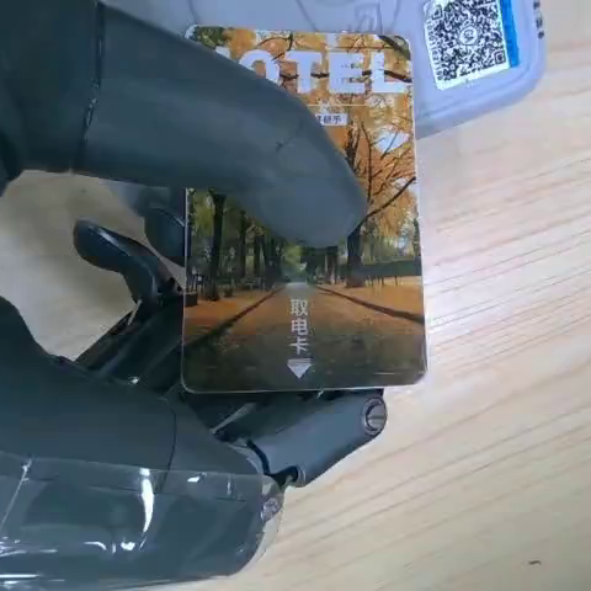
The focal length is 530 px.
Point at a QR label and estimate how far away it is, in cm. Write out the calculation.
Position in the image: (466, 31)
Endpoints: (428, 45), (509, 43)
Size in pixels = sqrt((509 - 428)**2 + (45 - 43)**2) = 81 px
True size ~ 2.3 cm
Distance = focal length * true size / size in pixels = 530 * 2.3 / 81 = 15.0 cm
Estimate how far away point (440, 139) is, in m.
0.179
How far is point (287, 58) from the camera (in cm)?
12.2
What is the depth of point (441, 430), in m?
0.226
